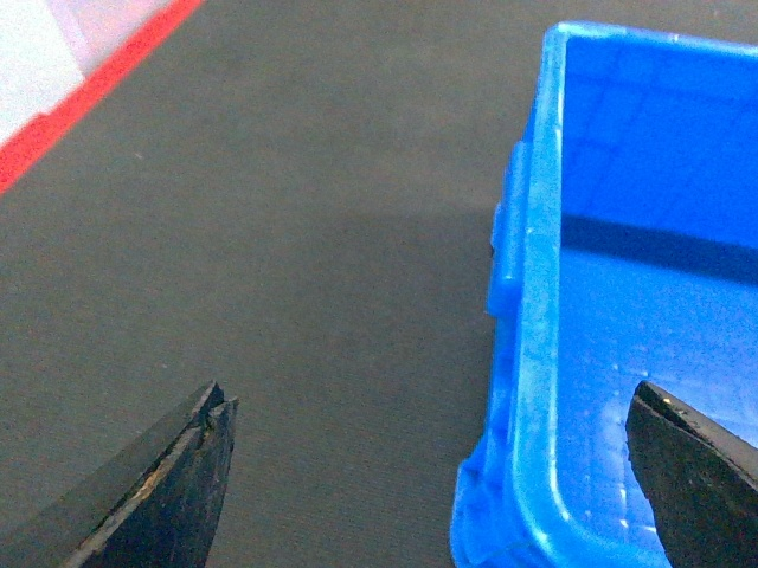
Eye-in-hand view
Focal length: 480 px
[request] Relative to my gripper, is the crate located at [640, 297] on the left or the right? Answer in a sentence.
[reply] To bring the tool in line with the crate located at [640, 297], nudge it right.
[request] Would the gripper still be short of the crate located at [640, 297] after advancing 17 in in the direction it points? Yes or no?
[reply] No.
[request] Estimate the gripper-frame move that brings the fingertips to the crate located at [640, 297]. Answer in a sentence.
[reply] Move the gripper 7.8 in right, 5.2 in down and 10.3 in forward.
